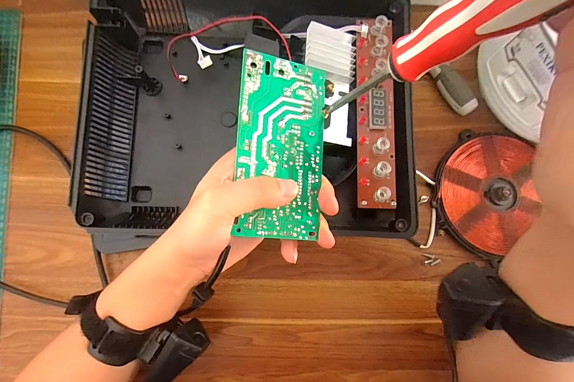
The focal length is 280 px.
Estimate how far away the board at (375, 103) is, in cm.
29.3
